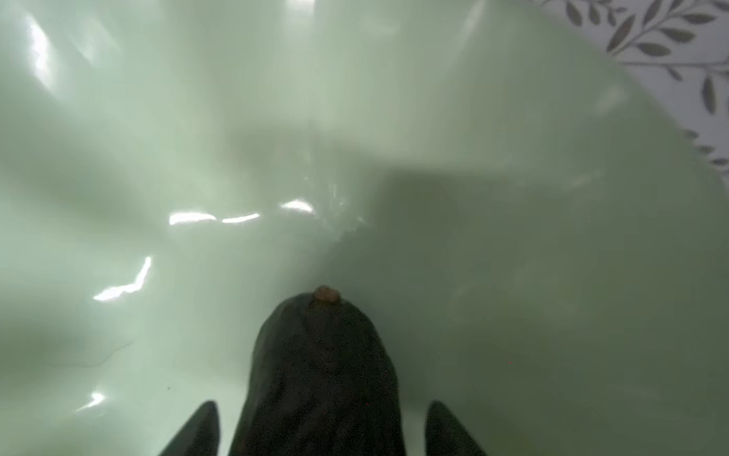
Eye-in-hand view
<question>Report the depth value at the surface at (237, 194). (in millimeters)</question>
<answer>Depth: 114mm.</answer>
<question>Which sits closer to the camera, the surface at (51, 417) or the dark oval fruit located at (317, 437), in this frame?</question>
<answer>Should be the dark oval fruit located at (317, 437).</answer>
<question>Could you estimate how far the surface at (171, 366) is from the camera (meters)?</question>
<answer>It's about 0.122m away.</answer>
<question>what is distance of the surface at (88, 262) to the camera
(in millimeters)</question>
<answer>It's roughly 114mm from the lens.</answer>
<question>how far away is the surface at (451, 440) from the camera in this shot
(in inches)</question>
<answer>Somewhere near 3.4in.</answer>
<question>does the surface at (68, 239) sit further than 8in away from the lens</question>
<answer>no</answer>
